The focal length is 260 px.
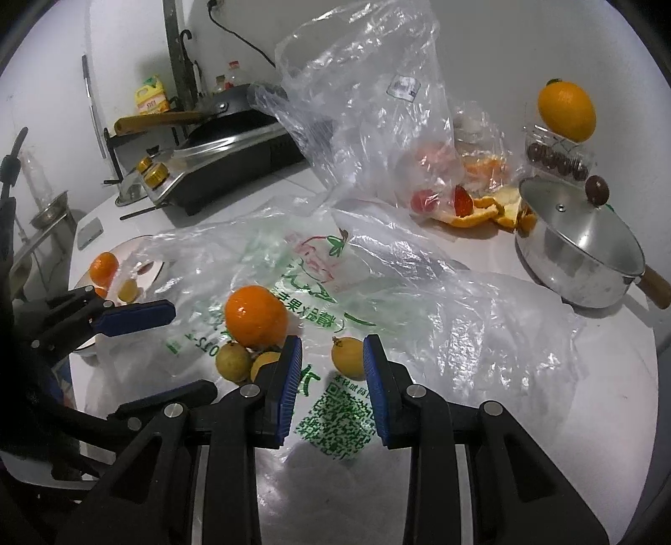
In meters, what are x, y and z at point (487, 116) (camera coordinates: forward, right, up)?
(0.261, 0.216, 0.220)

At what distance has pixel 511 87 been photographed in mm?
282

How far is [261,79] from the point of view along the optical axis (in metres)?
0.629

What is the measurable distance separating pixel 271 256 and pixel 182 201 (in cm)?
23.2

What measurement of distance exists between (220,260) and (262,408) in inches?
6.11

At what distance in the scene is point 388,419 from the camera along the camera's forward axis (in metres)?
0.070

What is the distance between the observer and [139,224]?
38.3 cm

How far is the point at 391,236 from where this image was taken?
0.497 ft

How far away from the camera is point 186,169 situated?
11.69 inches

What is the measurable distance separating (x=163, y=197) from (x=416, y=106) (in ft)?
1.066

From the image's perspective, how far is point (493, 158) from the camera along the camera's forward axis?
0.868 feet

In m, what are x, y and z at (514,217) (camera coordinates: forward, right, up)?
(0.244, 0.216, 0.068)

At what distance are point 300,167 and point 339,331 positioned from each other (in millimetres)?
359

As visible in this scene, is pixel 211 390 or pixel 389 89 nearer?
pixel 211 390

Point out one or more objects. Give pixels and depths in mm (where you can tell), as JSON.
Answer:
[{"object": "lidded steel pot", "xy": [583, 255]}, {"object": "clear bag", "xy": [369, 126]}, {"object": "pan", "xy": [222, 128], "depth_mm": 391}, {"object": "orange", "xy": [255, 315], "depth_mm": 155}]

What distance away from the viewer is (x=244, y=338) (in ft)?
0.519

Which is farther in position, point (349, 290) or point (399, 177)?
point (399, 177)

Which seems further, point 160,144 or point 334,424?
point 160,144
